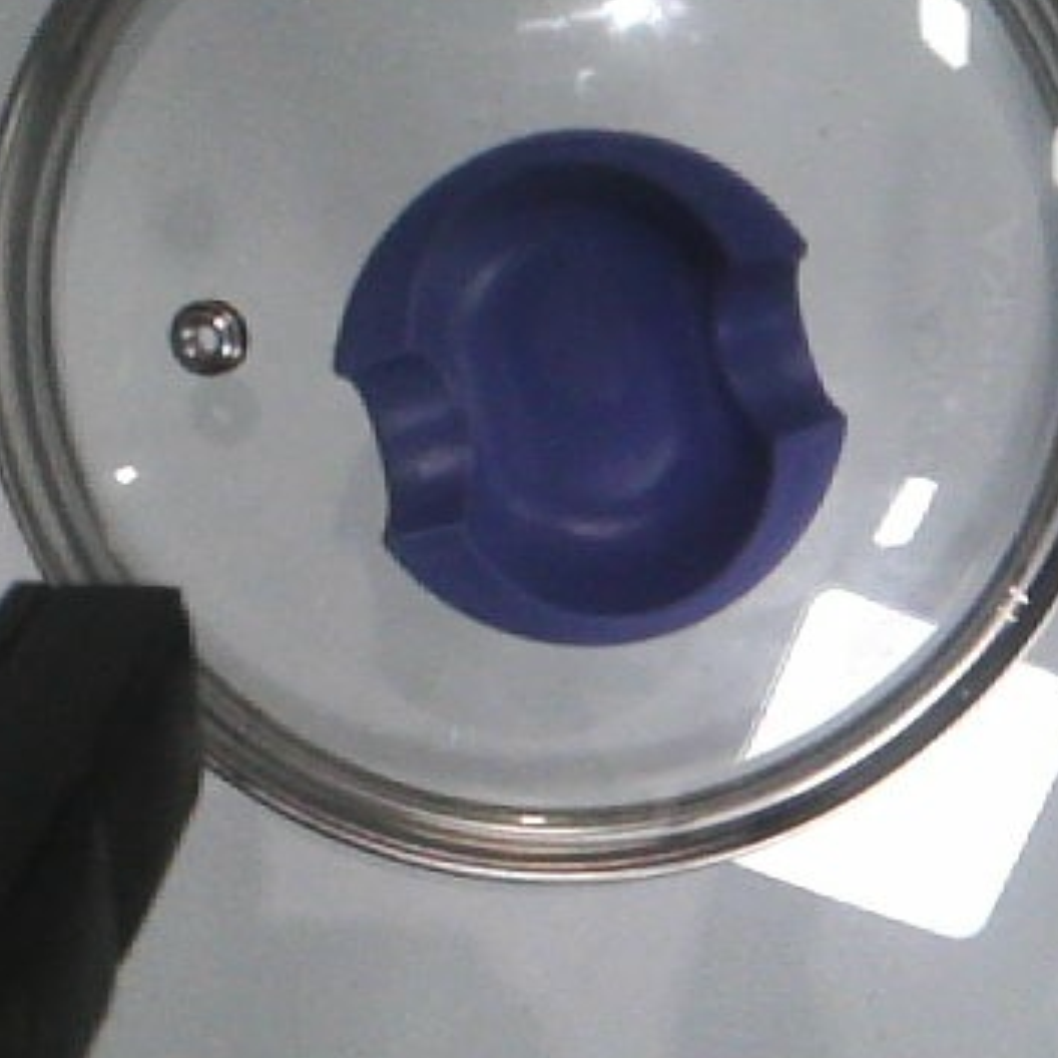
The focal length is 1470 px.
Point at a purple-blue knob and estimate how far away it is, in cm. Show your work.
Position in the image: (590, 422)
Endpoints: (521, 138), (663, 632)
Apparent span = sqrt((663 - 521)**2 + (632 - 138)**2) = 514 px
Actual span ~ 6.2 cm
Distance from the camera = focal length * actual span / apparent span = 1470 * 6.2 / 514 = 17.7 cm
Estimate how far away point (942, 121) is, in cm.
23.1
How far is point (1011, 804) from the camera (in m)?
0.249
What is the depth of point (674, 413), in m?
0.182
